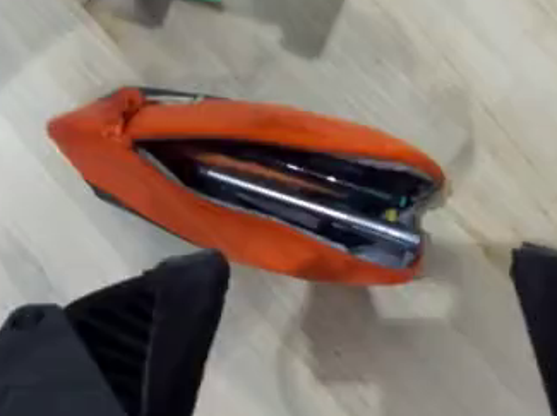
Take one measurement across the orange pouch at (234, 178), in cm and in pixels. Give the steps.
Physical span: about 21.9 cm
Edges: (50, 136), (417, 221)
Apparent span = sqrt((417 - 50)^2 + (221 - 136)^2) = 377 px
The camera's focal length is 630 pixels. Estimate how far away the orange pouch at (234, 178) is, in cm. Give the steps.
Depth = focal length * physical span / apparent span = 630 * 21.9 / 377 = 36.6 cm
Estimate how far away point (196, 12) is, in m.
0.423
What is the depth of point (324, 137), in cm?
32.5
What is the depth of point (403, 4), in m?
0.414
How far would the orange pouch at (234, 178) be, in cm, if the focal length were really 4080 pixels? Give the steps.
Depth = focal length * physical span / apparent span = 4080 * 21.9 / 377 = 237.0 cm
